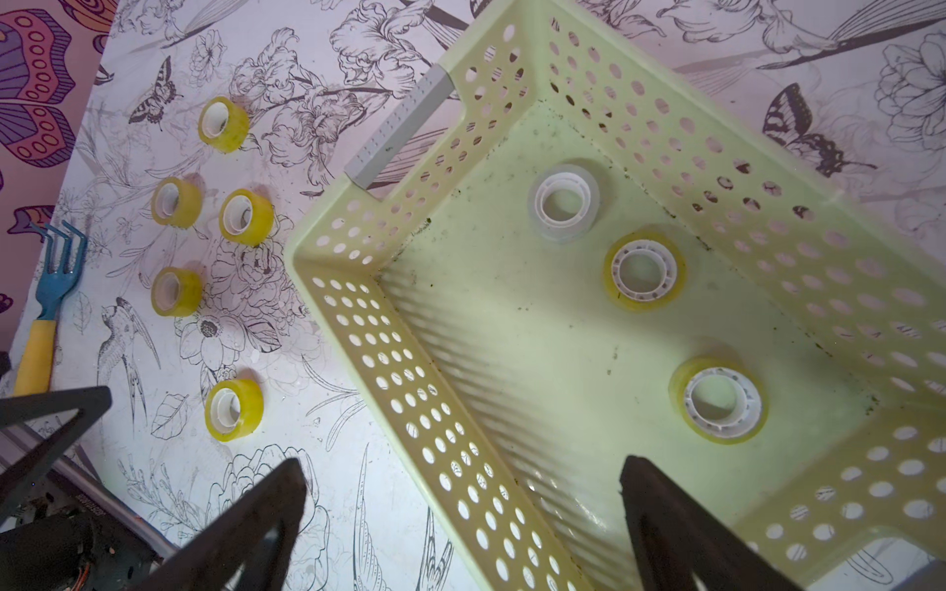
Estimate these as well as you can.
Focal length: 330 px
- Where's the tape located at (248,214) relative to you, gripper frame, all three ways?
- I'd say 22.1 cm to the left, 0.3 cm up and 26.7 cm forward.
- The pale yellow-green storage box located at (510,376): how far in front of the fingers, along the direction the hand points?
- The pale yellow-green storage box is 12.4 cm ahead.
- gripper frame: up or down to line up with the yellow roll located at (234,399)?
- In the tool frame, the vertical direction toward the yellow roll located at (234,399) is down.
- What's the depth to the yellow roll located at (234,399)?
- I'd say 31.0 cm.
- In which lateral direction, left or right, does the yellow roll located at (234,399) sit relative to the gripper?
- Should be left.
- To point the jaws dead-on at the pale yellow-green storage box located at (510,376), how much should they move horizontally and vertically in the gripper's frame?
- The in-plane displacement from the gripper axis to the pale yellow-green storage box located at (510,376) amounts to 3.1 cm to the right and 6.8 cm down.
